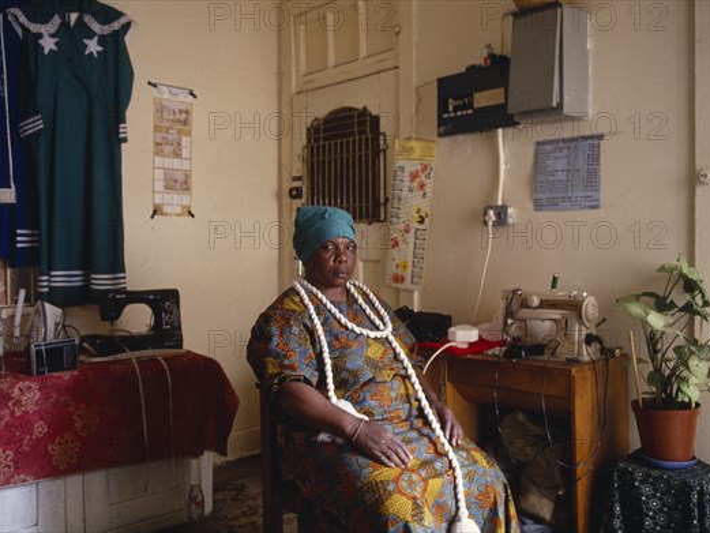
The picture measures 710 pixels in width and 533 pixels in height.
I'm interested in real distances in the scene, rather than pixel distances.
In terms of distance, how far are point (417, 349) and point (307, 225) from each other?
0.83 meters

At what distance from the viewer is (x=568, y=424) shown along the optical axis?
2520 mm

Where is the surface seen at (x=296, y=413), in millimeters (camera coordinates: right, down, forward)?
(-164, 412, 1859)

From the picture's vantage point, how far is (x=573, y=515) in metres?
2.29

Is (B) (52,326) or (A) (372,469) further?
(B) (52,326)

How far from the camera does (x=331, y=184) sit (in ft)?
11.9

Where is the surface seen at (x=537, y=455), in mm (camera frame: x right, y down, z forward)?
(681, 707, 2500)

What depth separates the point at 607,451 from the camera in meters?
2.40

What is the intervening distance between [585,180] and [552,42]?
54cm

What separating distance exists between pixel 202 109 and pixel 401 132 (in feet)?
3.58

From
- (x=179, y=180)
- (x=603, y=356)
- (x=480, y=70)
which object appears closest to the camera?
(x=603, y=356)

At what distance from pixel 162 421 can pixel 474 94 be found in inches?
75.0

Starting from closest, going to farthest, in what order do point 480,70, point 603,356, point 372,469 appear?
point 372,469 < point 603,356 < point 480,70

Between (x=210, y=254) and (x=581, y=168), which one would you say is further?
(x=210, y=254)

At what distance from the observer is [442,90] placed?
3.06 m

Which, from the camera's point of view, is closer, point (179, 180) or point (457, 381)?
point (457, 381)

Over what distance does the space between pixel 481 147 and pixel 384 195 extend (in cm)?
60

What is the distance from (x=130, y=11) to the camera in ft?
10.6

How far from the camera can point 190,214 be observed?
3501 millimetres

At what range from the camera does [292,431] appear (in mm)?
1994

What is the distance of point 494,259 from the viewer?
9.65 feet

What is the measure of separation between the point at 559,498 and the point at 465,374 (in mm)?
547

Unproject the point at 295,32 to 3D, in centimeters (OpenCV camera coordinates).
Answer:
(-34, -135, 382)
